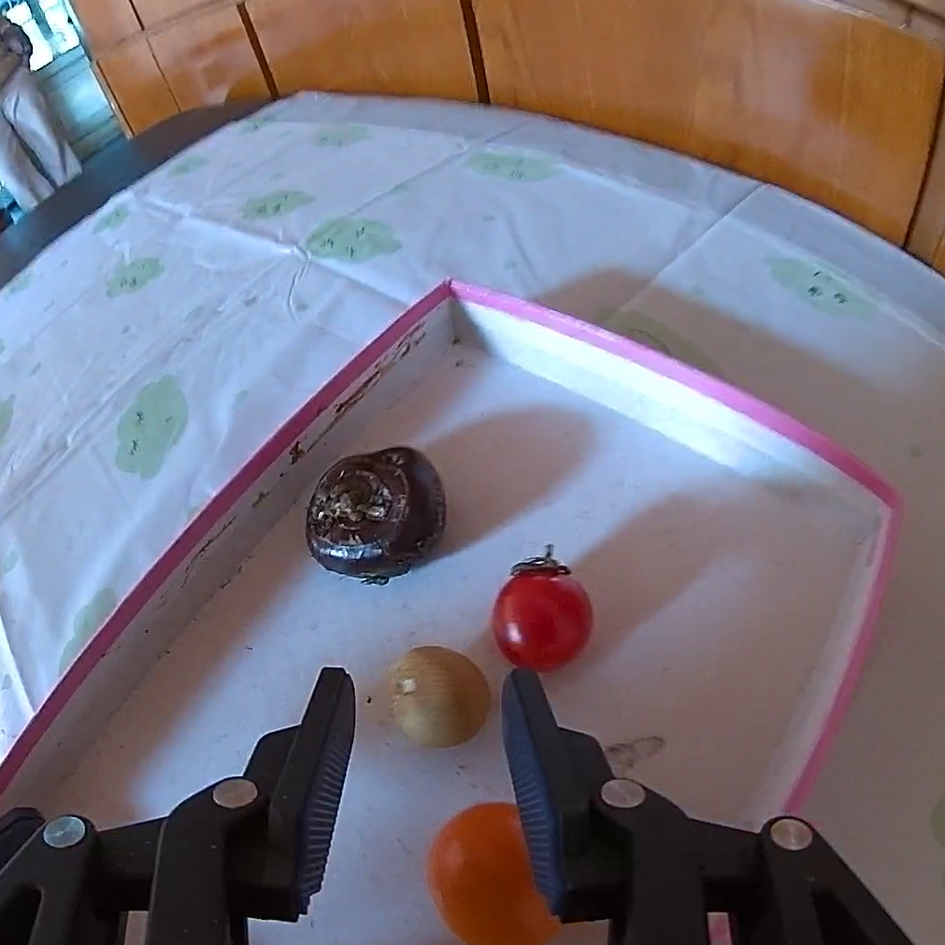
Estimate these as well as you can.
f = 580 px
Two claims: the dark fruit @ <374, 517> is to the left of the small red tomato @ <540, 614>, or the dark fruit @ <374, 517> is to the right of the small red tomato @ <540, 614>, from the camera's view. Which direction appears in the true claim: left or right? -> left
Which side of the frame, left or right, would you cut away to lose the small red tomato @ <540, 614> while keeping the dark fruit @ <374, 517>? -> right
